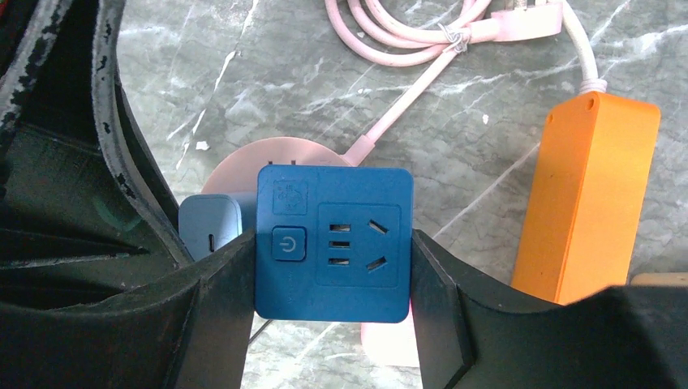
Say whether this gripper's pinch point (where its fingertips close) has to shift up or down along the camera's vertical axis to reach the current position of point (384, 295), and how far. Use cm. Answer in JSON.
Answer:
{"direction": "down", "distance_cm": 2.0}

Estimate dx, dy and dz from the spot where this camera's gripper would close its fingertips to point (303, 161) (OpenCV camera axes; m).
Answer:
(-0.020, -0.036, 0.041)

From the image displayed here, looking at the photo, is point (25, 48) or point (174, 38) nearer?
point (25, 48)

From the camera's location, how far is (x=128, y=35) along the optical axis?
8.78 inches

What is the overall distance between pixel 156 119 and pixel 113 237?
0.134 m

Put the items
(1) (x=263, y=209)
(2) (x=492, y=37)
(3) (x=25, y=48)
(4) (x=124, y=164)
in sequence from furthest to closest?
(2) (x=492, y=37) > (1) (x=263, y=209) > (4) (x=124, y=164) > (3) (x=25, y=48)

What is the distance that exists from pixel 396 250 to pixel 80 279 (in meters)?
0.109

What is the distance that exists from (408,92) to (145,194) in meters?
0.161

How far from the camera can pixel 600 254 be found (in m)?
0.168

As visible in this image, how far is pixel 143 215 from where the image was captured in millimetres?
110

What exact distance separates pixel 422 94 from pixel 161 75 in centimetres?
16.5

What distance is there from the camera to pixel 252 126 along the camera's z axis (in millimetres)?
221

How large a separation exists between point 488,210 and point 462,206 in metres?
0.016

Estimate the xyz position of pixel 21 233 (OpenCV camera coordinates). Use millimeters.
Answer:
(-91, 11, 96)

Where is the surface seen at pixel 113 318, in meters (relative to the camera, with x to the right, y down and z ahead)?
(-0.037, 0.020, 0.055)

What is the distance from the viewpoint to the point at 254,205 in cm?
15.6

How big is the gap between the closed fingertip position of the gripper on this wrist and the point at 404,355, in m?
0.108

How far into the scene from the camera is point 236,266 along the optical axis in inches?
4.39

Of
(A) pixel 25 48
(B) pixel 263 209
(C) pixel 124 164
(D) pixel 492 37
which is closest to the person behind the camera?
(A) pixel 25 48

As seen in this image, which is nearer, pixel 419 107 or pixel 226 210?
pixel 226 210

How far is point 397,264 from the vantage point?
0.132 m

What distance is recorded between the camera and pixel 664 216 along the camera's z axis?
21.5cm

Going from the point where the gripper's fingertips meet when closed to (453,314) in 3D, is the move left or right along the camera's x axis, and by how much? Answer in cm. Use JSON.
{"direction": "right", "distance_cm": 2.9}

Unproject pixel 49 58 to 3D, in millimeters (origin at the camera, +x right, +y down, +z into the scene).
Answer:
(-59, -26, 68)

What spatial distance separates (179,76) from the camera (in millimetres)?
222

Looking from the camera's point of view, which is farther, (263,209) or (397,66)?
(397,66)

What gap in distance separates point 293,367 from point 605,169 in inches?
8.15
